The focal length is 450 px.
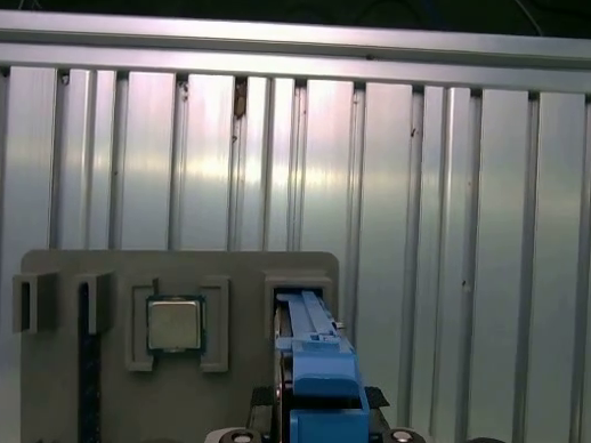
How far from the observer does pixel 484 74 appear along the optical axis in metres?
0.311

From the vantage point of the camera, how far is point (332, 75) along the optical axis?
308 millimetres

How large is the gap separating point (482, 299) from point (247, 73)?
221mm

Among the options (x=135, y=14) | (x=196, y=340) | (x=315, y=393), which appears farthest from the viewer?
(x=135, y=14)

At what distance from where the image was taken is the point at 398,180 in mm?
308

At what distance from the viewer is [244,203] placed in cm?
30.3

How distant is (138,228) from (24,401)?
0.135 meters

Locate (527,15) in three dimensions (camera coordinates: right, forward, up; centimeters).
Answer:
(59.0, 116.5, 52.3)

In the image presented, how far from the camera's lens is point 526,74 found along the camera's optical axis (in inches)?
12.26

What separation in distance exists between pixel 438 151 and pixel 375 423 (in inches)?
8.76

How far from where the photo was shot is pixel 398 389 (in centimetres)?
30.5

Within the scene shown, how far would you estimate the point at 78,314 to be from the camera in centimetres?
26.3

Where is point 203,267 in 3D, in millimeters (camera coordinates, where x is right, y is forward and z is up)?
(-59, 291, -30)

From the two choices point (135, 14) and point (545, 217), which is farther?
point (135, 14)

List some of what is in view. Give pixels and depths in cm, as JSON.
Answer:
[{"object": "holder plate", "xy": [231, 278], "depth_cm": 29.2}, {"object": "disk", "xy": [315, 352], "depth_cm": 13.3}]

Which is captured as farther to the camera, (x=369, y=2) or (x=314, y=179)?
(x=369, y=2)

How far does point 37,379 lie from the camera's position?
28.6 cm

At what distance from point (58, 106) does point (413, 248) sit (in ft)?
0.850
